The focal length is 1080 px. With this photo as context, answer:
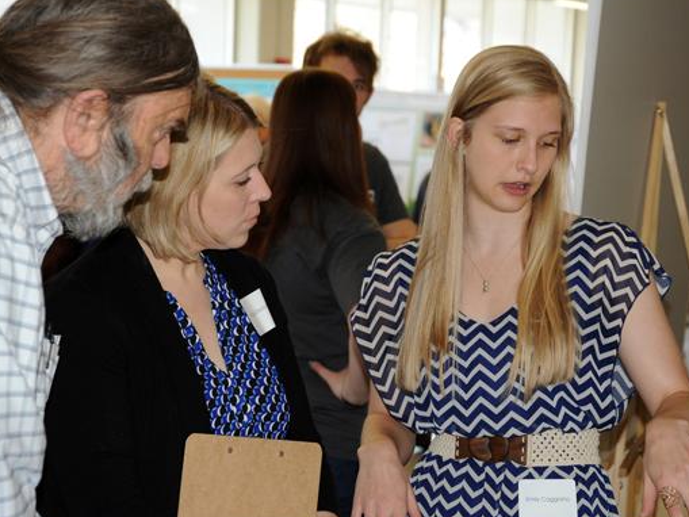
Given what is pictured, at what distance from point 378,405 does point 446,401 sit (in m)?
0.19

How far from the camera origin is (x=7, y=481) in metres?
1.17

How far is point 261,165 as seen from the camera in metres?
3.01

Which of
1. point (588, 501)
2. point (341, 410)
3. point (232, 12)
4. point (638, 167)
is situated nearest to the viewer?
point (588, 501)

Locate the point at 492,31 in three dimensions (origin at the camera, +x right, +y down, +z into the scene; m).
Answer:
(2.40, -3.69, 17.48)

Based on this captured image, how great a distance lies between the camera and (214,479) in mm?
1454

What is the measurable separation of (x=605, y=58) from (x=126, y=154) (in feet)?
6.32

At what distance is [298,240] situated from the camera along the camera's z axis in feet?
9.01

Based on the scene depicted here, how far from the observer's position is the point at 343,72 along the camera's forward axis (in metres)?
3.92

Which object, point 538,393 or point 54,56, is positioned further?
point 538,393

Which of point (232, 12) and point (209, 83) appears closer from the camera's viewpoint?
point (209, 83)

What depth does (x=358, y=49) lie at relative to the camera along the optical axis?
3.92 meters

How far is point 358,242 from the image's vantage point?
8.83ft

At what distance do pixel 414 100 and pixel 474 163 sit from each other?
471 cm

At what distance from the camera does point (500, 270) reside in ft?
6.74

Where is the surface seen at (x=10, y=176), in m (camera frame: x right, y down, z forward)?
(-0.37, -0.09, 1.20)

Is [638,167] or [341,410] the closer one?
[341,410]

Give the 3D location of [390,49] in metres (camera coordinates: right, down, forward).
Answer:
(0.66, -3.02, 15.51)

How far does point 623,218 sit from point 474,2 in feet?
46.9

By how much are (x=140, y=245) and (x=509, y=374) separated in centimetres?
69

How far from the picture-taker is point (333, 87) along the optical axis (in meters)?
2.92

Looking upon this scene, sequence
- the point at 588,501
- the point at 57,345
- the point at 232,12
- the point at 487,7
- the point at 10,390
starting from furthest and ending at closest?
1. the point at 487,7
2. the point at 232,12
3. the point at 588,501
4. the point at 57,345
5. the point at 10,390

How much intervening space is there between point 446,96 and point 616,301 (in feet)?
16.8
